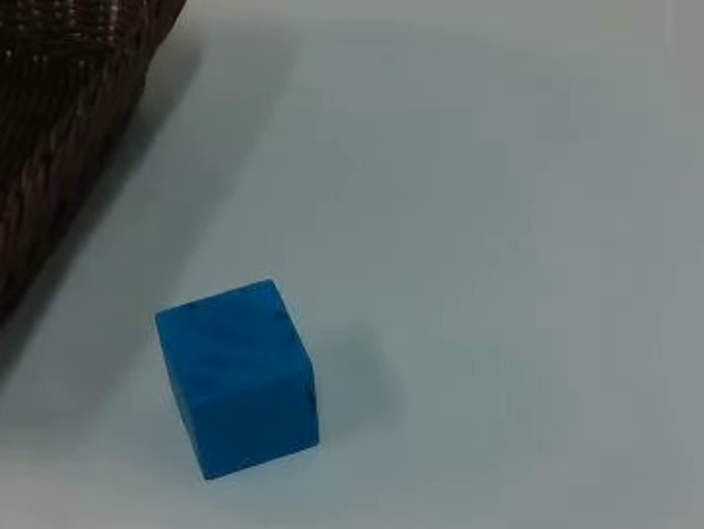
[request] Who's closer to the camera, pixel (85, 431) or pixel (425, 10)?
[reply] pixel (85, 431)
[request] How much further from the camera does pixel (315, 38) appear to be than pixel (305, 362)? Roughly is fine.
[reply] 0.23 metres
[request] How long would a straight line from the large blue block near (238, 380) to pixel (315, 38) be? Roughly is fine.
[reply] 0.29 metres
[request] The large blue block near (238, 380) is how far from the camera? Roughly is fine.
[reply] 0.44 metres
